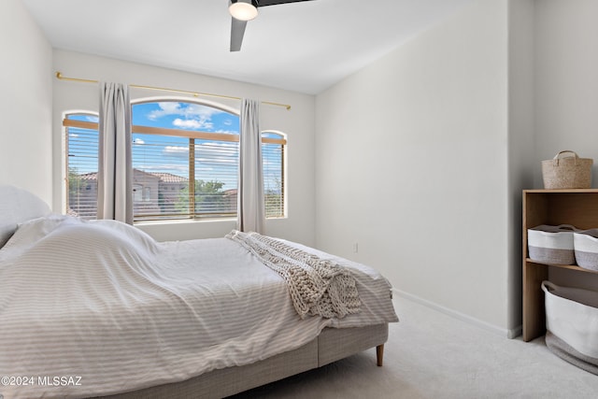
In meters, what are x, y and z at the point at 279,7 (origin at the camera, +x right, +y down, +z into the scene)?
(-0.16, -1.55, 2.36)

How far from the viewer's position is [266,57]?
10.6 ft

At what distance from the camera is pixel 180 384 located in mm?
1250

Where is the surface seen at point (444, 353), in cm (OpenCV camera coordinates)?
(98, 104, 196)

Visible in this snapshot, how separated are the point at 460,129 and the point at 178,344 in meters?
2.58

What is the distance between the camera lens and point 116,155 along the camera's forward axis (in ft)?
10.5

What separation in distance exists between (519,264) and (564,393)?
0.91 meters

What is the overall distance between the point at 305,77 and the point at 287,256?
2678 millimetres

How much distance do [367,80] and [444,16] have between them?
3.46ft

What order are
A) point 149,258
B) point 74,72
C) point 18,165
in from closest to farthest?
point 149,258
point 18,165
point 74,72

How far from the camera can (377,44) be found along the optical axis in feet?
9.77

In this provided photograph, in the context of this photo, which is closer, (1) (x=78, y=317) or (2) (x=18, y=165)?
(1) (x=78, y=317)

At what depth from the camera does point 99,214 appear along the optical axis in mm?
3135

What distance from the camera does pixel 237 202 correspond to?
12.6 ft

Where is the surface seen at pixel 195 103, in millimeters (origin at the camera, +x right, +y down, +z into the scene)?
(-1362, -1270, 3830)

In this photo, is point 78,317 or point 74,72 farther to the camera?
point 74,72

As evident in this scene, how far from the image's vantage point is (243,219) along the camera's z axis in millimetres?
3848

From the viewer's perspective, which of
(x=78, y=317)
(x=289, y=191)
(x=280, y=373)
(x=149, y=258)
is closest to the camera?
(x=78, y=317)

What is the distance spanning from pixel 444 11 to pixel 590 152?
1559 mm

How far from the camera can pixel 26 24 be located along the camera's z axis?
2367mm

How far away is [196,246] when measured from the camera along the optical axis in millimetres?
2471

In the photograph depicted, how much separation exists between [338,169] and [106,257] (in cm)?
304

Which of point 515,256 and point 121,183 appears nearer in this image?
point 515,256
